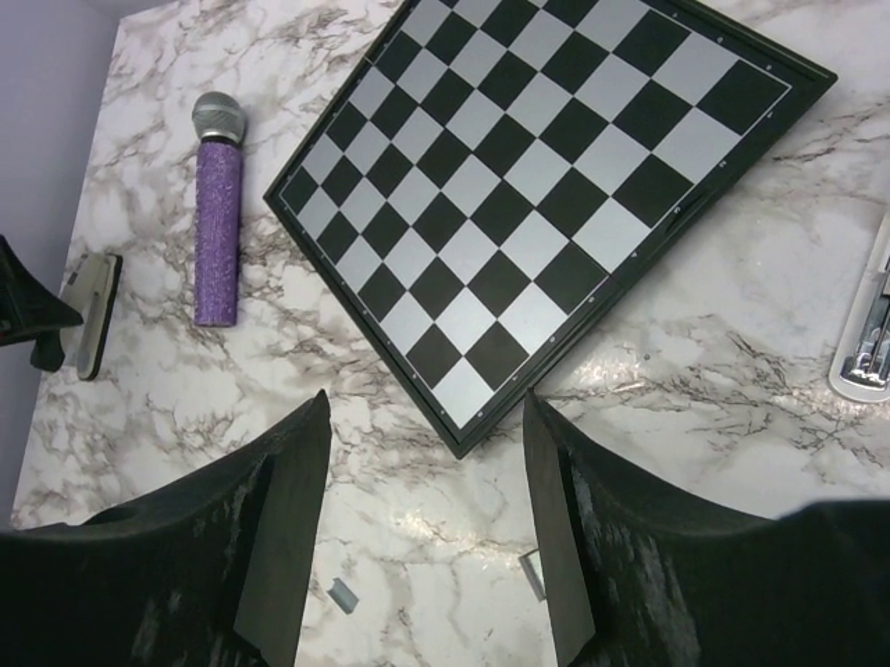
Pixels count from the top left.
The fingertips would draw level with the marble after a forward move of 4 inches.
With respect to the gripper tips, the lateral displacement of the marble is 6 inches right.
